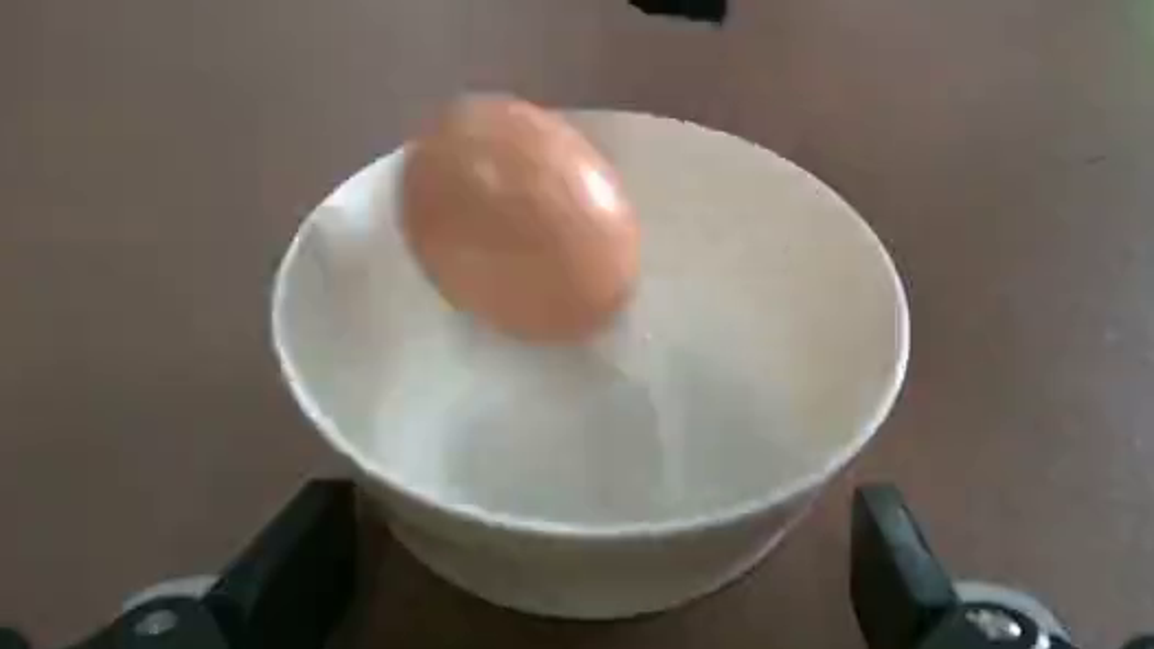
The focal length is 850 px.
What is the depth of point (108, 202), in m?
0.24
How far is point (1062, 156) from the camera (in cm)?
31.4
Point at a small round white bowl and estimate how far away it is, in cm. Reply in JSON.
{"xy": [652, 505], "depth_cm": 16.9}
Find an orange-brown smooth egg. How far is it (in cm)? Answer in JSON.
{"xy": [516, 218], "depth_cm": 16.9}
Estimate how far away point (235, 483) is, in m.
0.17
